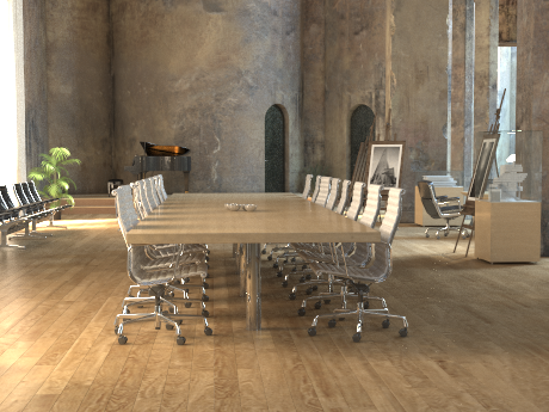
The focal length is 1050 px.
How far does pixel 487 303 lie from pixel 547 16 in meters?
5.41

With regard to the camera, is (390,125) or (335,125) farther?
(335,125)

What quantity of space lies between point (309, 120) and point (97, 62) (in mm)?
5722

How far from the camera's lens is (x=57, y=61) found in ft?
85.9

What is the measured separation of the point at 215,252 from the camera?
13.8 meters

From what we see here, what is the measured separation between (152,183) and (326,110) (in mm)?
17068

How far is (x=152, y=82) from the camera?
2634 cm

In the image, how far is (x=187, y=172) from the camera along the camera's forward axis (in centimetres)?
2503

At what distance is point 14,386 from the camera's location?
5.69 meters

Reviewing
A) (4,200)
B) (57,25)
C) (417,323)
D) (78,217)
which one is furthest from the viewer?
(57,25)

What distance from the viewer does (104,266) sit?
1199 centimetres

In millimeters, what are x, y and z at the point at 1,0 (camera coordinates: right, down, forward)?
(-5022, -3773, 19744)

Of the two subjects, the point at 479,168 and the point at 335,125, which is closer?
the point at 335,125

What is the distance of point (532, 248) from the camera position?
12083 mm

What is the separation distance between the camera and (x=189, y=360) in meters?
6.39

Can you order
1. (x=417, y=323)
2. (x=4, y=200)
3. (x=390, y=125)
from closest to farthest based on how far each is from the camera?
(x=417, y=323) → (x=4, y=200) → (x=390, y=125)

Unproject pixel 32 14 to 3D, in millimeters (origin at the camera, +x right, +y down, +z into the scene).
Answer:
(-5451, -4299, 24147)

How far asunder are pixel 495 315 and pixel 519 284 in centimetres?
211

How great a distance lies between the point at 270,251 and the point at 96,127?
1411 cm

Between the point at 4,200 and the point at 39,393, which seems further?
the point at 4,200

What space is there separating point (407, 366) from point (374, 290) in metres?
3.56

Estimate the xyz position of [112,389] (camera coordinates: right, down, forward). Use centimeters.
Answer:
(-86, 98, 558)

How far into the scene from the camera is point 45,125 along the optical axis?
25.8 m
